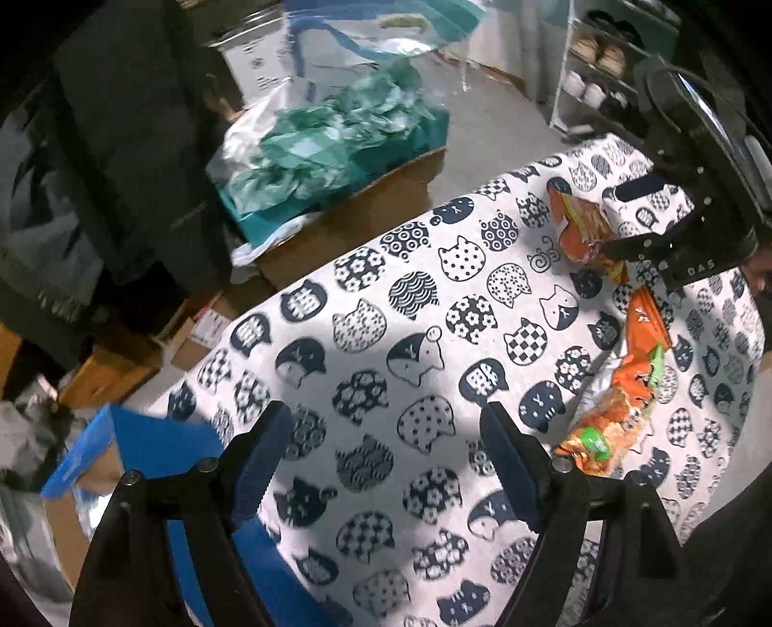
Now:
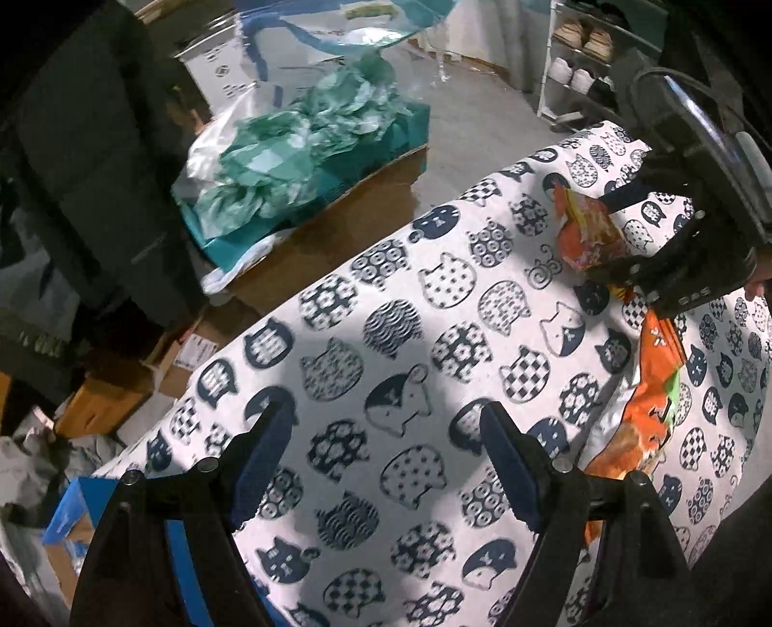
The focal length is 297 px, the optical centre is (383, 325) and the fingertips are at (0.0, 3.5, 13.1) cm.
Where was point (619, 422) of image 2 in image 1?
[608, 386]
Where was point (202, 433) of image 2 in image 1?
[232, 380]
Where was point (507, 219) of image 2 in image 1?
[514, 213]
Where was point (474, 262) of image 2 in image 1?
[484, 245]
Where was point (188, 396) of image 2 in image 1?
[220, 348]
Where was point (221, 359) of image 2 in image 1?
[257, 313]
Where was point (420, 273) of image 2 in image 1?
[439, 251]
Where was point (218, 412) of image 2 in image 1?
[250, 360]
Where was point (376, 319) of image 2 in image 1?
[400, 286]
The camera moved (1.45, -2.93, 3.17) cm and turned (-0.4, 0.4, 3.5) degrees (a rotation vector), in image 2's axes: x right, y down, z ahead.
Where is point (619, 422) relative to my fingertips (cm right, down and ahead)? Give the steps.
Same point in image 1: (608, 386)
Lens distortion: too large to triangulate
Depth ≈ 13.9 cm
Right of the camera ≈ 15.2 cm
Down from the camera ≈ 6.3 cm
Offset = (right, down, depth) - fingertips = (15.2, 6.3, 13.9) - (0.0, 3.5, 13.1) = (15.2, 2.8, 0.8) cm
Between the fingers? no
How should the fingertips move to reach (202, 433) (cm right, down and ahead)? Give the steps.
Same point in image 1: (232, 380)
Lens distortion: too large to triangulate
Depth ≈ 17.5 cm
Right of the camera ≈ -13.1 cm
Down from the camera ≈ 7.8 cm
Offset = (right, down, depth) - fingertips = (-13.1, 7.8, 17.5) - (0.0, 3.5, 13.1) = (-13.1, 4.3, 4.4) cm
Between the fingers? no
